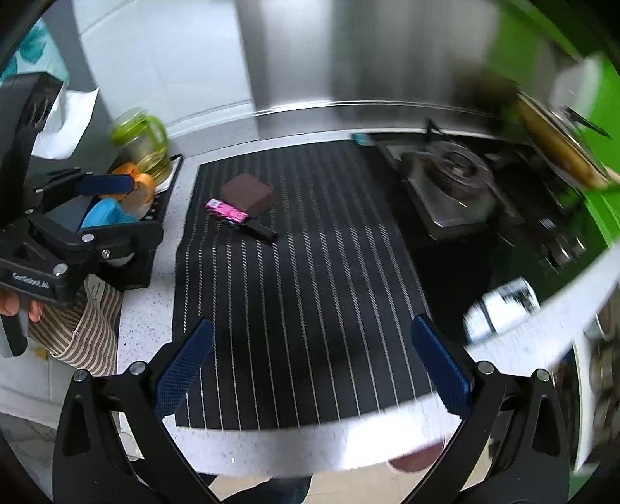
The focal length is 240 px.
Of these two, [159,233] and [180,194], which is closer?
[159,233]

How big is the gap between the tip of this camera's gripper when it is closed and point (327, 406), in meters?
0.137

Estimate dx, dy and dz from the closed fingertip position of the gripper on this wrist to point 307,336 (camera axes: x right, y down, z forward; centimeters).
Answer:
(-0.4, 5.3, 11.0)

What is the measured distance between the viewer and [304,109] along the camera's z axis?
40.0 cm

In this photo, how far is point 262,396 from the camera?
20.6 cm

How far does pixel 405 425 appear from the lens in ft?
0.591

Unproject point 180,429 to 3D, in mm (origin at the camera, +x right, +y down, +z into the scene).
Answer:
(-144, 199, 181)

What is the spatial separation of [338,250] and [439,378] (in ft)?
0.740

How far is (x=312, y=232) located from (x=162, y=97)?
0.385 m

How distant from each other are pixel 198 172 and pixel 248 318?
30.4cm

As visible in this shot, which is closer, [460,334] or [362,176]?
[460,334]

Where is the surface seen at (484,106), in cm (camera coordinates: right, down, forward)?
(44.1, -36.7, 39.5)

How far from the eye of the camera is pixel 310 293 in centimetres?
26.6

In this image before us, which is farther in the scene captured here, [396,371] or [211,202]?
[211,202]

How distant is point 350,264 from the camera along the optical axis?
28.2cm

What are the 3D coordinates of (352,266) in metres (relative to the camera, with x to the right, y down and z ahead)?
(0.051, 0.018, 0.281)

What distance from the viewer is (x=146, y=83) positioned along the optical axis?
0.911 ft

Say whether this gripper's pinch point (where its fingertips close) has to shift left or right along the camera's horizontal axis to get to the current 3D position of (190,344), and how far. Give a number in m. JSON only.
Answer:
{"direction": "left", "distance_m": 0.050}

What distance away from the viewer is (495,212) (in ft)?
0.866

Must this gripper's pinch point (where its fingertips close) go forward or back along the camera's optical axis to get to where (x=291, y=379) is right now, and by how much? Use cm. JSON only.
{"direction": "forward", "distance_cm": 8.7}

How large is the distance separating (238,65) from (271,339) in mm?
430

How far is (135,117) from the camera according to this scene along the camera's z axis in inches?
10.90

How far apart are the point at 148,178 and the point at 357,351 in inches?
14.88

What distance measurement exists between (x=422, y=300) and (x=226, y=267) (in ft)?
0.794

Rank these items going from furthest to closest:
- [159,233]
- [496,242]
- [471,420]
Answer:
[496,242]
[159,233]
[471,420]

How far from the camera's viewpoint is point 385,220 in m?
0.314

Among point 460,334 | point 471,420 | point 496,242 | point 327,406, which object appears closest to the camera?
point 471,420
